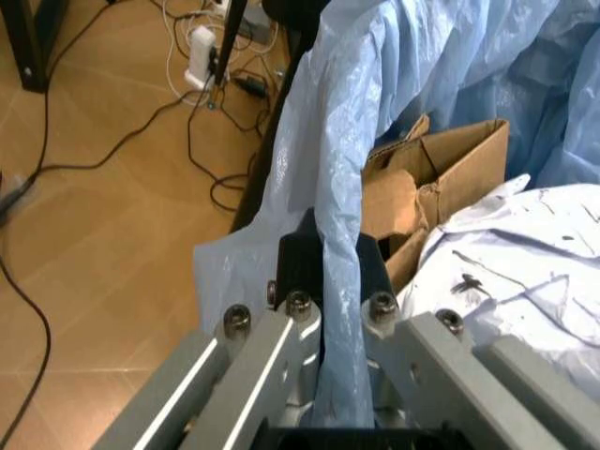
### Depth reading at the spot at pixel (201,98)?
1204 millimeters.

### What's the range from the camera to the spot at pixel (118,110)?
1034 millimeters.

### Is the spot at pixel (191,111) more than 500 millimeters from where the picture was taken? Answer yes or no.
Yes.

### For the spot at pixel (18,253) and the spot at pixel (222,193), which is farther from the camera?
The spot at pixel (222,193).

### Give the depth of the spot at pixel (144,317) relative to the camera.
790 millimeters.

### Estimate depth: the spot at pixel (24,51).
860 millimeters.

### how far apart the spot at pixel (18,253) and the spot at pixel (144,317)
323 millimeters.

### Distance from the spot at pixel (118,110) to the spot at pixel (201,98)?
297 millimeters.

